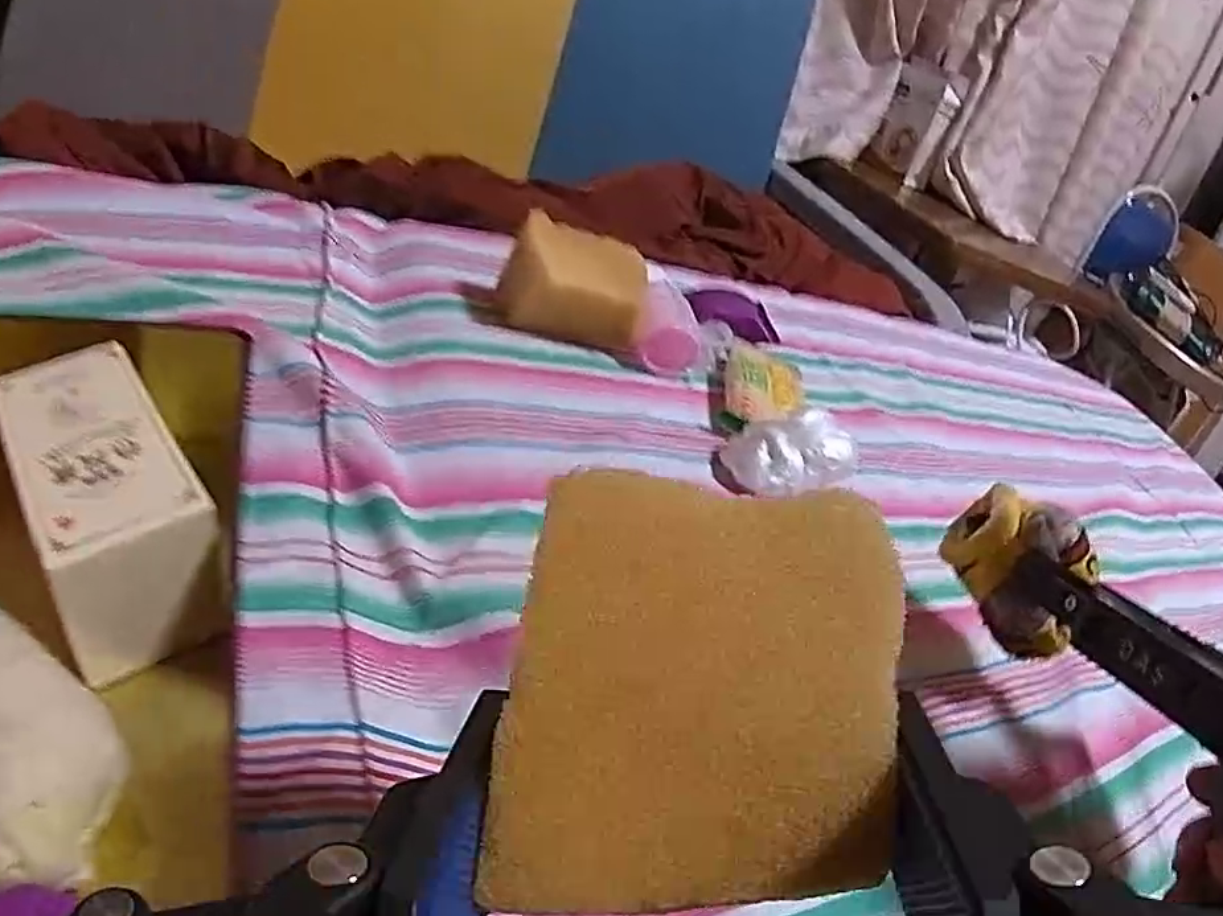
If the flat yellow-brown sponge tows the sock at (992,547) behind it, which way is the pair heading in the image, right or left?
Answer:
left
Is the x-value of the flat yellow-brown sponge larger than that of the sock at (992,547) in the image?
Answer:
no
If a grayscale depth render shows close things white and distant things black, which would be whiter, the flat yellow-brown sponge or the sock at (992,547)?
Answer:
the flat yellow-brown sponge
